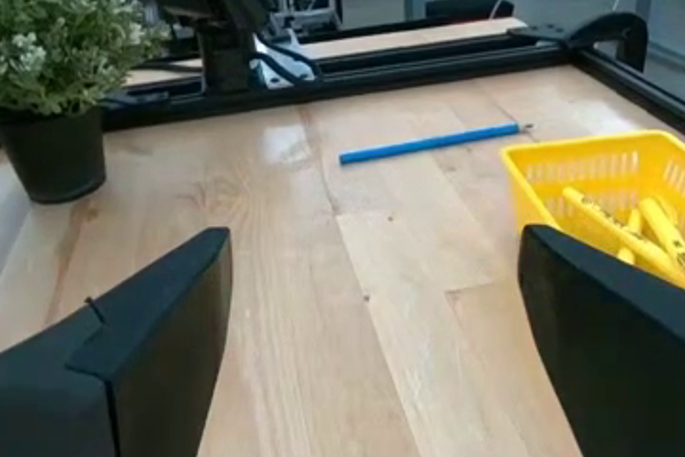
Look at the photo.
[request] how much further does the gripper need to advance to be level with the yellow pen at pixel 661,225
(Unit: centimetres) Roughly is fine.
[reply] Close to 22 cm.
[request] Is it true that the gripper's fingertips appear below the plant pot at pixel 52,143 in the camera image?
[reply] Yes.
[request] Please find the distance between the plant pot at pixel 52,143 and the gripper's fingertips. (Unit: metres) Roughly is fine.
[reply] approx 0.41 m
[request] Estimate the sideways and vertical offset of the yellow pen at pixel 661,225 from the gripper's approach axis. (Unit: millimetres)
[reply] The gripper should go 193 mm to the right and 116 mm down.
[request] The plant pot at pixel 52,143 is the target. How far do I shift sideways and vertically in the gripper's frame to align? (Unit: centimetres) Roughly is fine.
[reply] The sideways and vertical offset from the gripper's axis to the plant pot at pixel 52,143 is 21 cm to the left and 10 cm down.
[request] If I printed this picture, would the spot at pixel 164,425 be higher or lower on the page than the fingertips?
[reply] In the picture, the spot at pixel 164,425 appears lower than the fingertips.
